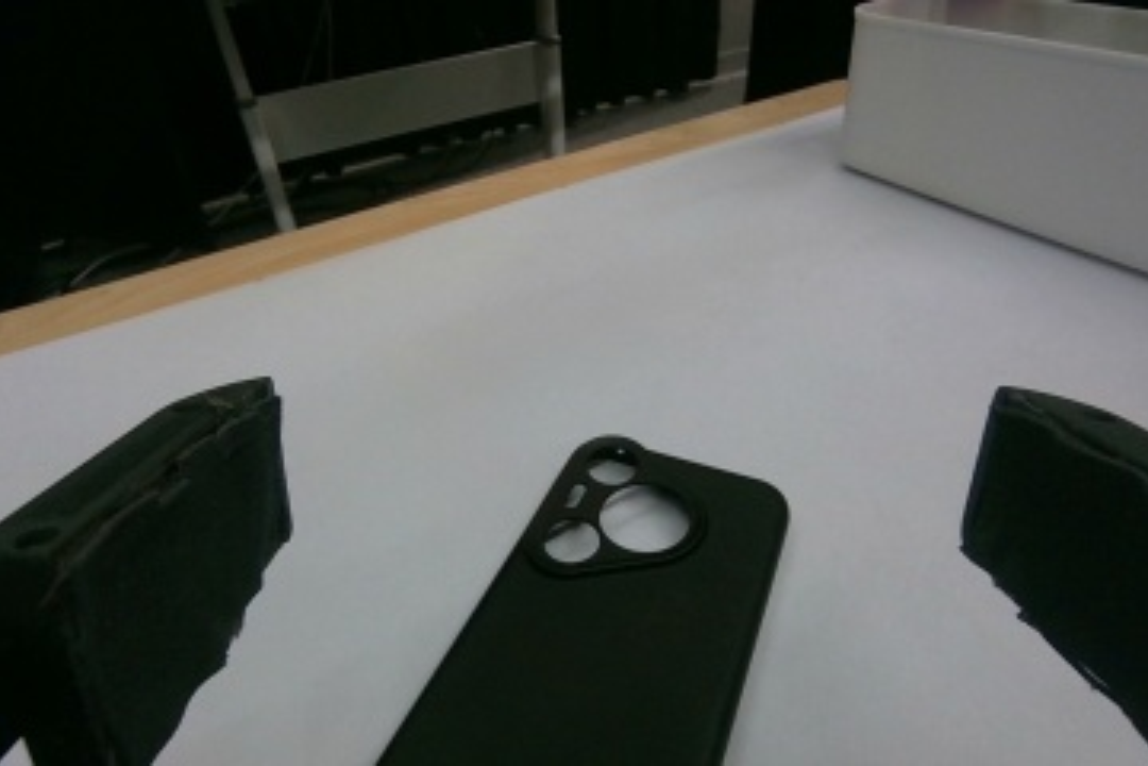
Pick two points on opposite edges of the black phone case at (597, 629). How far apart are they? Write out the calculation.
Real size ≈ 7.5 cm
Edge pixels: (485, 595), (744, 675)
Apparent size = √((744 - 485)² + (675 - 595)²) = 271 px
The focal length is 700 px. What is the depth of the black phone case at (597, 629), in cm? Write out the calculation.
Distance from the camera = focal length × real size / apparent size = 700 × 7.5 / 271 = 19.4 cm
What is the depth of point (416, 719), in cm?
17.6
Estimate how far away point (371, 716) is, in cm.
18.8
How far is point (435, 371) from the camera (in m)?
0.309
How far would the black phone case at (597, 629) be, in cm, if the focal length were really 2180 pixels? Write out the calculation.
Distance from the camera = focal length × real size / apparent size = 2180 × 7.5 / 271 = 60.3 cm
